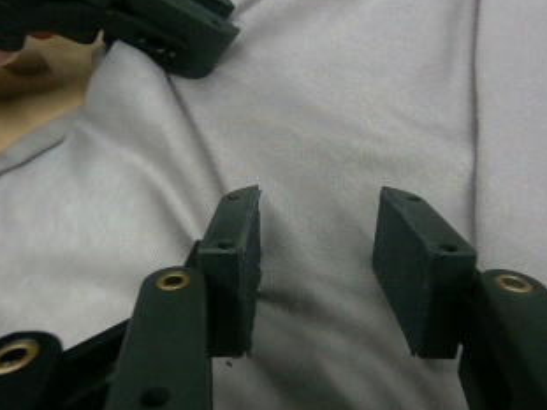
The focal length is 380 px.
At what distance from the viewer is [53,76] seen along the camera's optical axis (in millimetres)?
152

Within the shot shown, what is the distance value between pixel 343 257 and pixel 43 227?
0.08m

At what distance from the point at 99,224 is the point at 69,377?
49 millimetres

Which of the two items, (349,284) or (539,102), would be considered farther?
(539,102)

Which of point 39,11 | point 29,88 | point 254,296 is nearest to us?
point 254,296

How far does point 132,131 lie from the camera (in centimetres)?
11.7

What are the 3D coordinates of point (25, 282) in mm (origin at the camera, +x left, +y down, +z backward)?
(62, 19, -97)

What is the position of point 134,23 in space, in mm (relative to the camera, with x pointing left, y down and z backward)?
(45, -59, -125)

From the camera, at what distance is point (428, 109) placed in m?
0.13

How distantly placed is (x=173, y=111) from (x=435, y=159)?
3.22 inches

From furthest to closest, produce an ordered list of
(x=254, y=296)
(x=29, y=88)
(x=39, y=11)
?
(x=29, y=88)
(x=39, y=11)
(x=254, y=296)

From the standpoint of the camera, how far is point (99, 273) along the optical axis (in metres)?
0.10

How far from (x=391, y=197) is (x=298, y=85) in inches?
2.53

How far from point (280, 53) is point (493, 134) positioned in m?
0.08

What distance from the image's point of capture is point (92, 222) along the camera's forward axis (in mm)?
101

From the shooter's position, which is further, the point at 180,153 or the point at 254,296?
the point at 180,153

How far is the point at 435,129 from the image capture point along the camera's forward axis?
122mm

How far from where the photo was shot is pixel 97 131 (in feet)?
0.40

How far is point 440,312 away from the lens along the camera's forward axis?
0.07 m

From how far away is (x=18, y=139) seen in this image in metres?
0.14

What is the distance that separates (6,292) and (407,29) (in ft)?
0.53

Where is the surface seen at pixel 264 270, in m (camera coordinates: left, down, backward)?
(0.002, 0.017, -0.099)

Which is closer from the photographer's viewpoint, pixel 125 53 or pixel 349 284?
pixel 349 284
